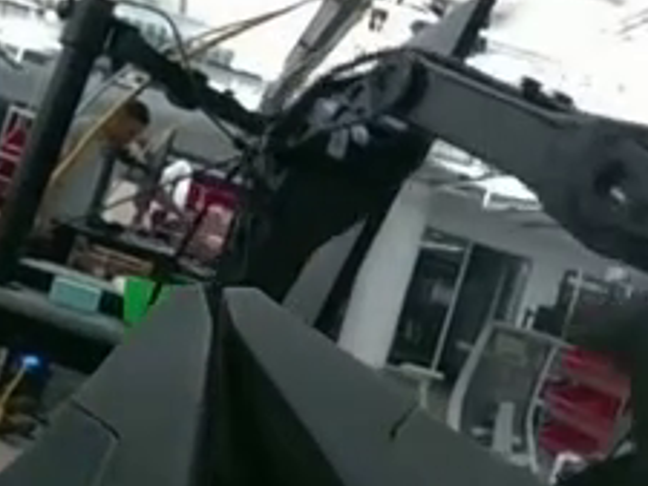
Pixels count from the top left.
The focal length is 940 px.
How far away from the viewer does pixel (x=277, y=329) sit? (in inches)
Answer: 3.7 in
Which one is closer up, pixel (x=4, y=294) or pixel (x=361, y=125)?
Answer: Pixel (x=361, y=125)
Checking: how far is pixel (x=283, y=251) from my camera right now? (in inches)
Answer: 25.0 in
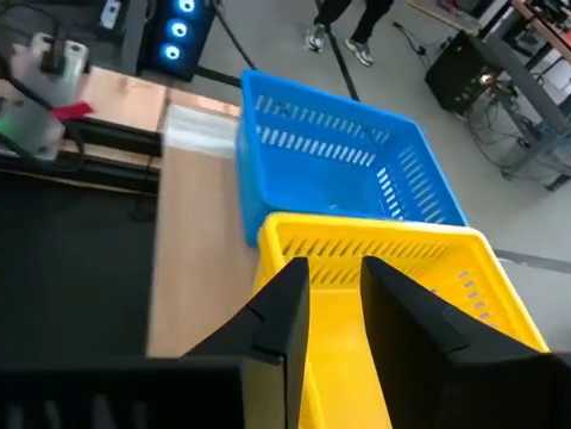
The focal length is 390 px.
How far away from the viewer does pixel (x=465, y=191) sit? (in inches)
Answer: 91.6 in
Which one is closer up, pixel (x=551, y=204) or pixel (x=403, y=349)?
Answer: Pixel (x=403, y=349)
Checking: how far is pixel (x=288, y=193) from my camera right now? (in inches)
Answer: 11.6 in
